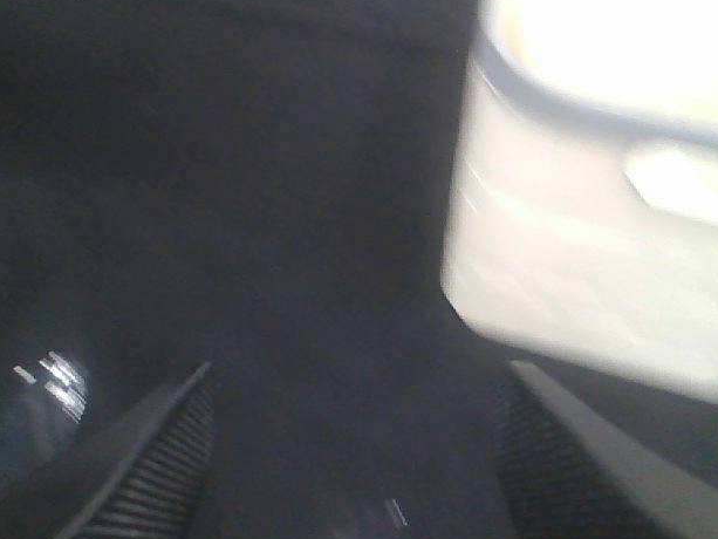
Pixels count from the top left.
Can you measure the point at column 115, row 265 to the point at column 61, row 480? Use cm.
38.7 centimetres
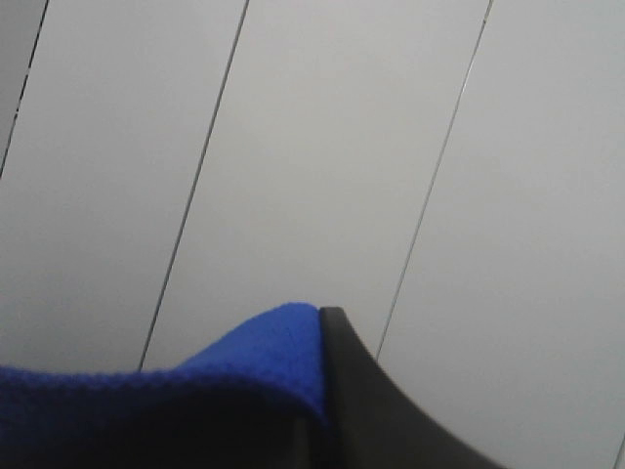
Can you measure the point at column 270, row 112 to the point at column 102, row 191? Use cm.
28.5 centimetres
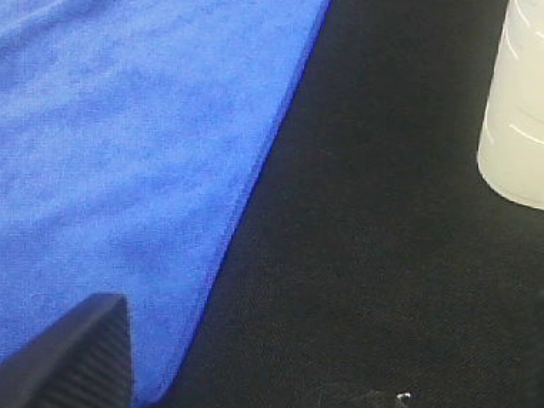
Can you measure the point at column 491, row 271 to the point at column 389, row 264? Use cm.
5.8 centimetres
